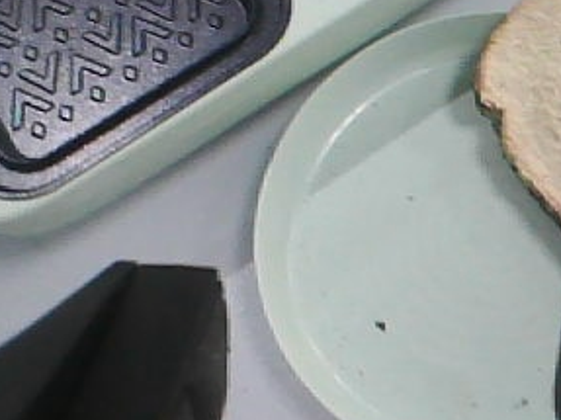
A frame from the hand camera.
What distance is the spot at pixel column 42, row 229 from the camera at (centimeters)? A rough figure will do.
38
distance camera the spot at pixel column 165, row 346
Use centimeters. A rough figure will do.
10
Work out how far the spot at pixel column 374, row 32 is from the spot at pixel column 257, row 229. Use centimeters. A rough figure will do.
9
